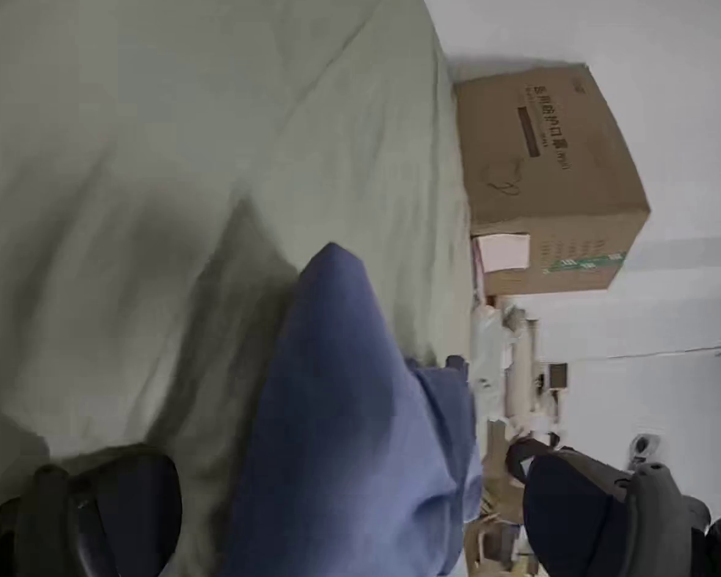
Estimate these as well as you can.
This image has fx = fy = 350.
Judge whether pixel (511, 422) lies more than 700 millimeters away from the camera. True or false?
true

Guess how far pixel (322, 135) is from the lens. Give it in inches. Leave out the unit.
5.9

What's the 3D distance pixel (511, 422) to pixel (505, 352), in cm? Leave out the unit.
49.9

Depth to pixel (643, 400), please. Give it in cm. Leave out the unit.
225.4

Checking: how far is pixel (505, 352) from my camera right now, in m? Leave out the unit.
0.912

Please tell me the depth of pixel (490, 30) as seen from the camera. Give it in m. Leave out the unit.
0.824

